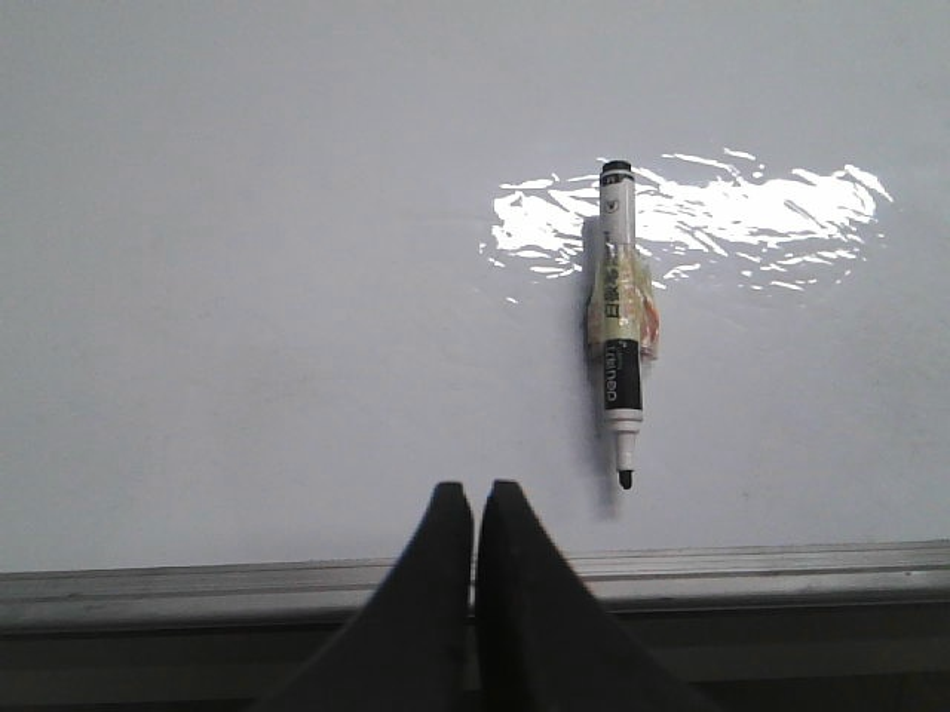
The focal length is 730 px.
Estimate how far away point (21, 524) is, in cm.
28.5
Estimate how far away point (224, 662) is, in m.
0.269
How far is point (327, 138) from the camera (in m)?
0.348
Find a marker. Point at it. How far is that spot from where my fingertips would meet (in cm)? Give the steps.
Where the fingertips would meet: at (473, 534), depth ≈ 11.6 cm
Marker: at (618, 267), depth ≈ 29.9 cm
Forward = object depth - fingertip depth = 29.9 - 11.6 = 18.3 cm
Right of the fingertips ≈ 5.9 cm
Down from the fingertips ≈ -5.7 cm
Total distance = √(forward² + right² + down²) = √(18.3² + 5.9² + (-5.7)²) = 20.1 cm
